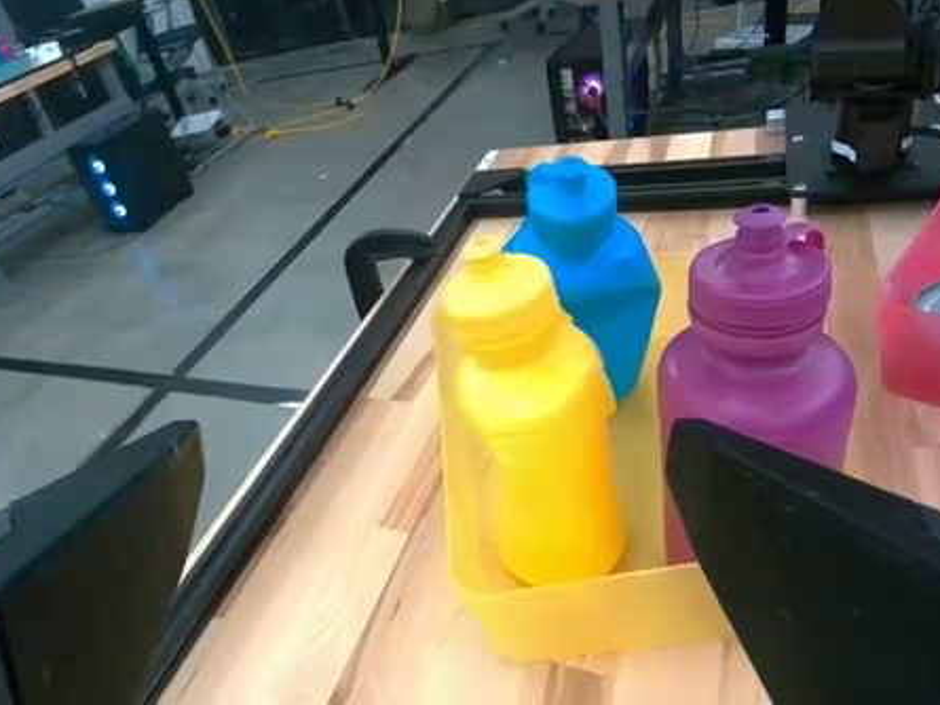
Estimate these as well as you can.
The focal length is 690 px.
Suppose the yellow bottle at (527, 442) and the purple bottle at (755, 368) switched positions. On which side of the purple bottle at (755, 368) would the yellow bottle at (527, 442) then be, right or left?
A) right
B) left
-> A
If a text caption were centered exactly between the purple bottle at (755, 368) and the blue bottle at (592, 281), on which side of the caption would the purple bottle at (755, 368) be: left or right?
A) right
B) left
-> A
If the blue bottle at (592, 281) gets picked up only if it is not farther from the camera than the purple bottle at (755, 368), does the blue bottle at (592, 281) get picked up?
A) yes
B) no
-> B
